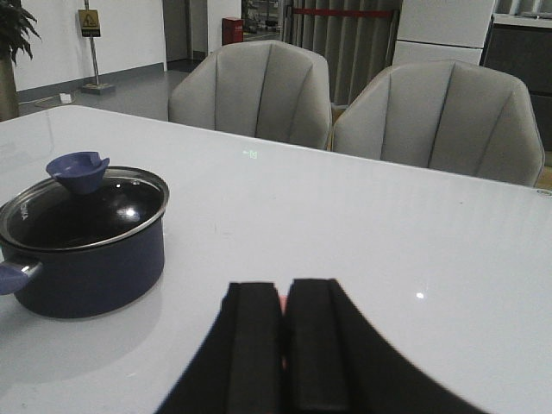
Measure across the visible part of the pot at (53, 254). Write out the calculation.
Actual size ≈ 17.1 cm
Edges: (84, 153), (84, 316)
Size in the image = 316 - 153 = 163 px
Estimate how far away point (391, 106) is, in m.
1.108
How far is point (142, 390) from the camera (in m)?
0.365
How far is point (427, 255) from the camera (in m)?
0.573
